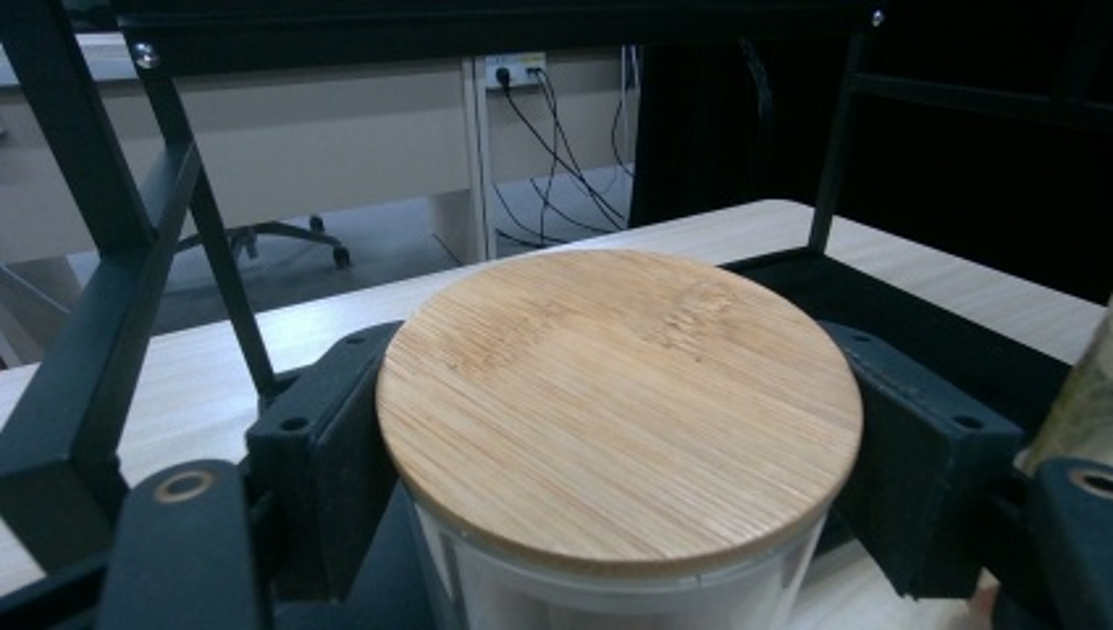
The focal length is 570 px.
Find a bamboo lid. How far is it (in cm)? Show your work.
Pixel: (620, 402)
Opposite edges: (379, 413), (859, 413)
Apparent size = 859 - 379 = 480 px
Physical size ≈ 5.6 cm
Depth = focal length × physical size / apparent size = 570 × 5.6 / 480 = 6.7 cm
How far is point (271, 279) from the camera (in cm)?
185.9
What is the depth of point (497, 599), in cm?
6.1
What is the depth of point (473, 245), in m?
1.78
